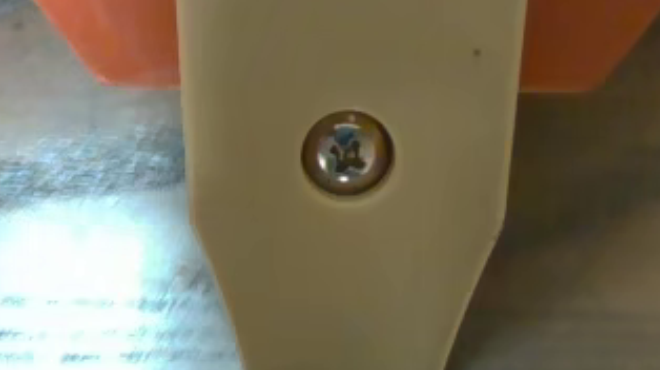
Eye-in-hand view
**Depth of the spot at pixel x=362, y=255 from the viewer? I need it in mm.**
Roughly 72 mm.

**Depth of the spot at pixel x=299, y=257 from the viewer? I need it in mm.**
Roughly 72 mm.

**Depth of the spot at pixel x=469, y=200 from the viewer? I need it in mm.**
Roughly 70 mm.

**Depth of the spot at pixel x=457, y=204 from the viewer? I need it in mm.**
Roughly 70 mm.

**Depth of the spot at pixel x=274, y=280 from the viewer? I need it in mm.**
Roughly 73 mm.

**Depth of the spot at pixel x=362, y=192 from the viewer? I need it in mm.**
Roughly 70 mm.

